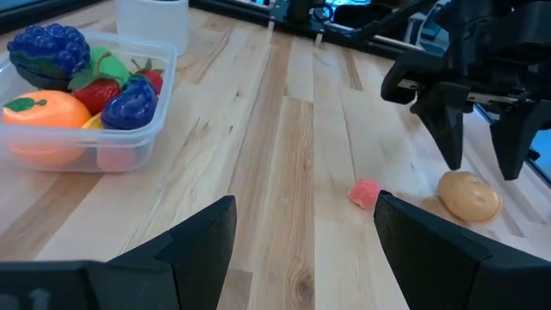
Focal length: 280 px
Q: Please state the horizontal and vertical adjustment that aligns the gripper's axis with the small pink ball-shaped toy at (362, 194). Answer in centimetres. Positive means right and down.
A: 6.7, 6.3
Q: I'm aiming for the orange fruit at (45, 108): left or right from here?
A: left
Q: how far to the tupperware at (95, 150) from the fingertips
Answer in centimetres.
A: 16.9
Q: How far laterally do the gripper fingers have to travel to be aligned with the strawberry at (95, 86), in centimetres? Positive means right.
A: -15.4
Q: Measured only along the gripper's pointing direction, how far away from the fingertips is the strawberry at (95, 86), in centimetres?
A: 12.5
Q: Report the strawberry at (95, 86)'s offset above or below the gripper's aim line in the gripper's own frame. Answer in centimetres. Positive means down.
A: -3.4
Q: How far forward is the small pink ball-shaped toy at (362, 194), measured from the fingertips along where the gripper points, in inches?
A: 5.2
